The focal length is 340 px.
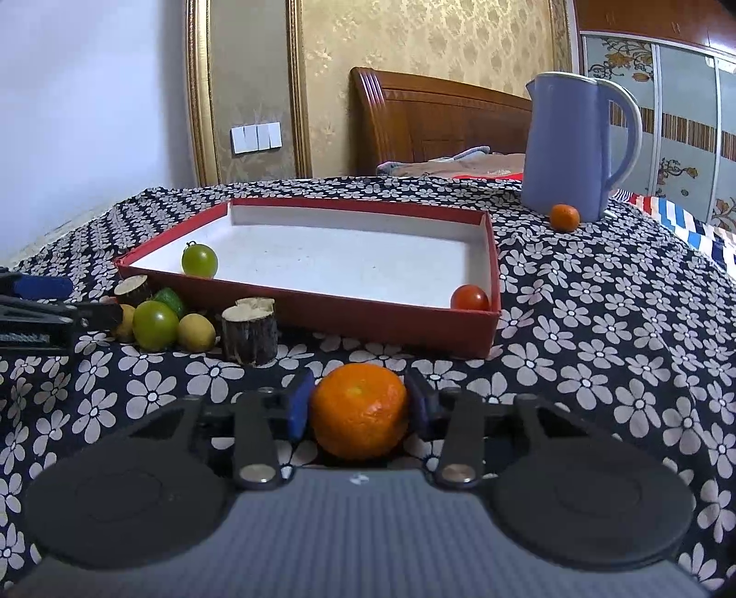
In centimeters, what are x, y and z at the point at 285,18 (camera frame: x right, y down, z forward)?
(-25.6, -96.7, 90.7)

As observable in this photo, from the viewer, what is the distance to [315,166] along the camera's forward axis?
1.250 m

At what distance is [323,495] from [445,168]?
1.290 m

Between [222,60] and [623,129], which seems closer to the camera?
[222,60]

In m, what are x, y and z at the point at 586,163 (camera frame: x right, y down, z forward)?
(0.346, -0.194, 0.408)

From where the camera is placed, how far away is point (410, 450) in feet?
0.418

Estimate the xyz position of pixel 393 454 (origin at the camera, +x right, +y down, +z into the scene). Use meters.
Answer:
(0.014, 0.065, 0.126)

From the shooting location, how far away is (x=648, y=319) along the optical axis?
0.209 metres

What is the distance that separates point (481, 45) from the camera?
1509mm

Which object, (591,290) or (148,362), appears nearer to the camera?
(148,362)

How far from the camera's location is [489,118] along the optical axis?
1.612 meters

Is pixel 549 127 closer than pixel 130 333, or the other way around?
pixel 130 333

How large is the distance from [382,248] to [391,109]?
1.153 m

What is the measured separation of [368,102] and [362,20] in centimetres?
41.4

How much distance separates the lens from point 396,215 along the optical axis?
36.4 cm

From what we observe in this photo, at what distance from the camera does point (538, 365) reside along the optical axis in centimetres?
17.7

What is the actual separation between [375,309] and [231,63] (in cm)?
111.6

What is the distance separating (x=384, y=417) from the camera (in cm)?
12.5

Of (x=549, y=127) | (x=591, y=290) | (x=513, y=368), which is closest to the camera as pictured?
(x=513, y=368)

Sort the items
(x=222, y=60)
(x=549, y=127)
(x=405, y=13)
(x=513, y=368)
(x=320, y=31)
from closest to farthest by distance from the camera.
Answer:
(x=513, y=368) → (x=549, y=127) → (x=222, y=60) → (x=320, y=31) → (x=405, y=13)

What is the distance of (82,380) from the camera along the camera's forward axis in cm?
16.8

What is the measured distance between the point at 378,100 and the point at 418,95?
0.243 meters

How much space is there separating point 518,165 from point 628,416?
1.585 m
